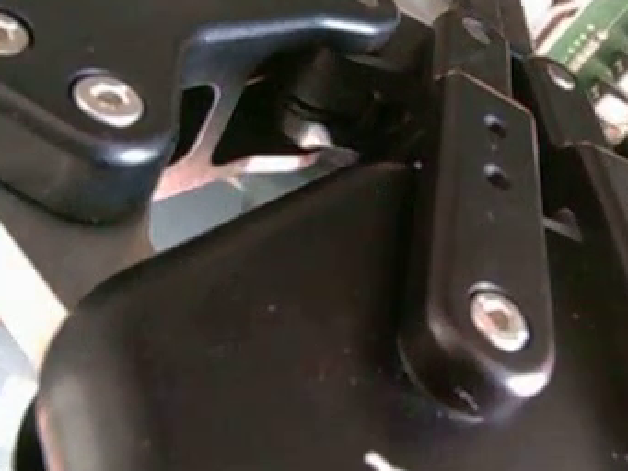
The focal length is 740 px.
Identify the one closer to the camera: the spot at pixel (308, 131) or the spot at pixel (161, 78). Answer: spot at pixel (161, 78)
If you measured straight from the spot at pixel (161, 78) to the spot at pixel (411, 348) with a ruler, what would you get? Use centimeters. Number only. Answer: 4.0
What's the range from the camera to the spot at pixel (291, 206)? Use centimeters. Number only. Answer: 7.5
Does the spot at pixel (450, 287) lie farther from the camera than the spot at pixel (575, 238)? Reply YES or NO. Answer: NO
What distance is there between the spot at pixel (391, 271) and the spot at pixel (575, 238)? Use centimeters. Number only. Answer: 2.9
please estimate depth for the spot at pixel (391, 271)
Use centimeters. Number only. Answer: 7.2
